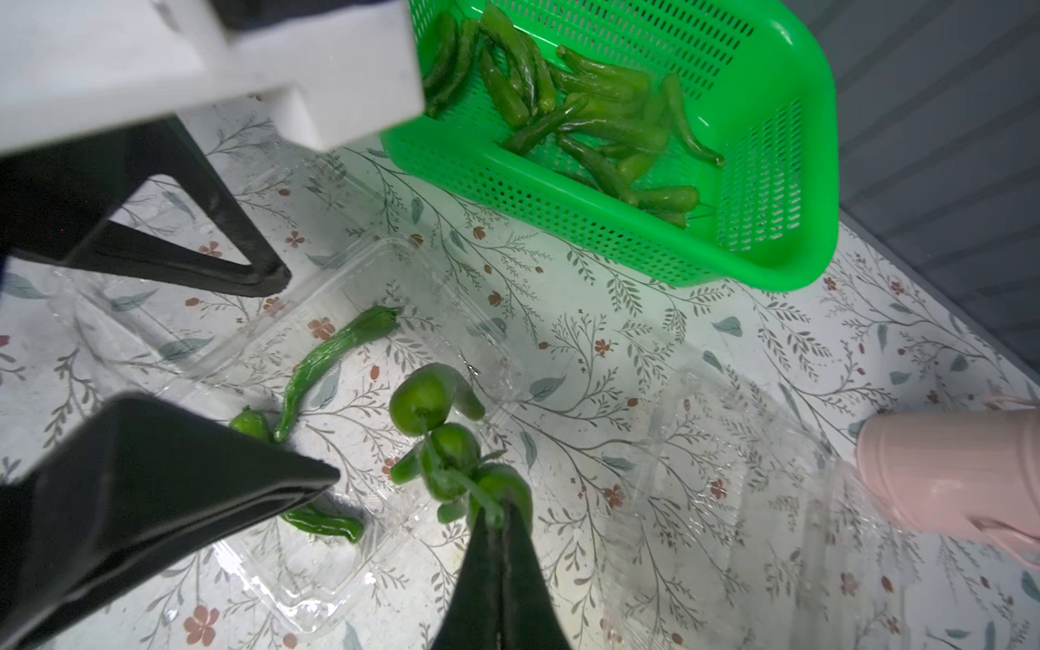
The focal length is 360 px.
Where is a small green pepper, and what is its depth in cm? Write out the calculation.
Pixel: (673, 91)
Edges: (663, 79), (709, 162)
Span in pixels = √((709 - 663)² + (162 - 79)²) = 95 px
Physical span ≈ 9.1 cm
Distance from the camera = focal length · physical span / span in pixels = 360 · 9.1 / 95 = 34.5 cm
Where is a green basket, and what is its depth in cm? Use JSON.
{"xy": [745, 57], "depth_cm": 35.2}
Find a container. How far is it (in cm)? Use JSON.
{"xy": [756, 556], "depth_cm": 28.6}
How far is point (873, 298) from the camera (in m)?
0.396
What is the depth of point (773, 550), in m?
0.291
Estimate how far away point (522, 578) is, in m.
0.069
